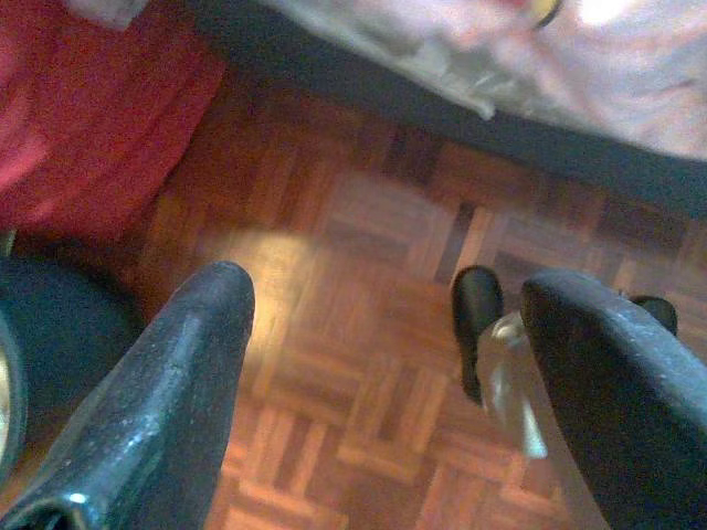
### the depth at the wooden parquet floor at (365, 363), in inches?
roughly 26.8 inches

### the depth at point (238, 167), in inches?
roughly 27.2 inches

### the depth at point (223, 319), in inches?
roughly 3.1 inches

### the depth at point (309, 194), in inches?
roughly 26.9 inches

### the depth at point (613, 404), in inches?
roughly 2.7 inches

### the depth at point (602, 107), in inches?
roughly 11.8 inches

